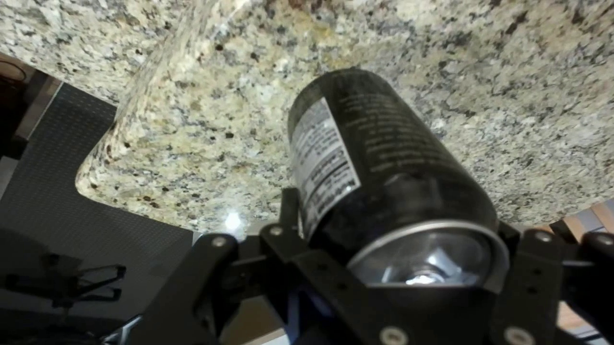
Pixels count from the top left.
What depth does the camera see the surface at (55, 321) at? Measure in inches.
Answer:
Roughly 104.0 in.
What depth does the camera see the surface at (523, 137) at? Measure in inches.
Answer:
Roughly 12.5 in.
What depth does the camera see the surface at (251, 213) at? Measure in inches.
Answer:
Roughly 13.5 in.
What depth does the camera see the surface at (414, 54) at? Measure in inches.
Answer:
Roughly 9.0 in.
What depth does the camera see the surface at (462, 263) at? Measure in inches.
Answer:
Roughly 4.4 in.
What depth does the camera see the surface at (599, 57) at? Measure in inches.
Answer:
Roughly 10.0 in.
